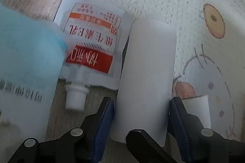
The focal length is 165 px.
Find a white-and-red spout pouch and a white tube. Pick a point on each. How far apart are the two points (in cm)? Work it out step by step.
White-and-red spout pouch: at (91, 50), depth ≈ 12.6 cm
White tube: at (147, 68), depth ≈ 12.7 cm
Gap across the image ≈ 4.7 cm
Depth gap = 12.7 − 12.6 = 0.1 cm
Straight-line distance = √(gap across the image² + depth gap²) = √(4.7² + 0.1²) = 4.7 cm
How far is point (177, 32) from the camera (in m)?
0.19
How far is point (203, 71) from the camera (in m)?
0.20
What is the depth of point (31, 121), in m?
0.07
